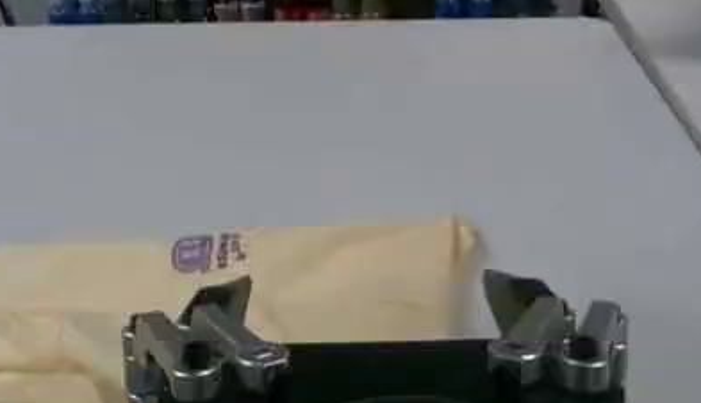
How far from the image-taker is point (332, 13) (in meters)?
1.40

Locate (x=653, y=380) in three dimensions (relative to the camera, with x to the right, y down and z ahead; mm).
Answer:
(145, 85, 285)

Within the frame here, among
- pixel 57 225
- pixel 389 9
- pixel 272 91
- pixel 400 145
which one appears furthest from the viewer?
pixel 389 9

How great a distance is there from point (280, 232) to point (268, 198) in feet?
0.12

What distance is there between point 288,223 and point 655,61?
1.274ft

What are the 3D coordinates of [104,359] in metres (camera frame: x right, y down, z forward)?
(-0.128, 0.082, 0.312)

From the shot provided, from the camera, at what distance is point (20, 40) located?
66.2cm

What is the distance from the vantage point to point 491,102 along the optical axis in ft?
1.62

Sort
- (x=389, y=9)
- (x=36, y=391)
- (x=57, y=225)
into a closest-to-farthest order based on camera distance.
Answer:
(x=36, y=391), (x=57, y=225), (x=389, y=9)

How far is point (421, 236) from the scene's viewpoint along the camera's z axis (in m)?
0.37

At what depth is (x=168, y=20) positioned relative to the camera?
4.747ft

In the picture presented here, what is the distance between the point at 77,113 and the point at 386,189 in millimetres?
296

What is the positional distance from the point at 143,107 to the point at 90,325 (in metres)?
0.25

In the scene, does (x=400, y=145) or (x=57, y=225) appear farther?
(x=400, y=145)

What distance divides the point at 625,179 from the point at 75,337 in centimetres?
36.0

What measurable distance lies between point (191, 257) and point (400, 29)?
1.209ft

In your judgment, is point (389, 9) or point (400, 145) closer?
point (400, 145)

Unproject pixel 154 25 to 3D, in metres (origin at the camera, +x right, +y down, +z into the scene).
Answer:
(-0.225, -0.201, 0.666)

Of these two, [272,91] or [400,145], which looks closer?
[400,145]

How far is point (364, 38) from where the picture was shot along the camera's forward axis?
61.1 cm

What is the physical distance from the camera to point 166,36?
0.64m

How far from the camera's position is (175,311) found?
0.33 meters

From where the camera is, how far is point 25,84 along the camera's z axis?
57.0 cm
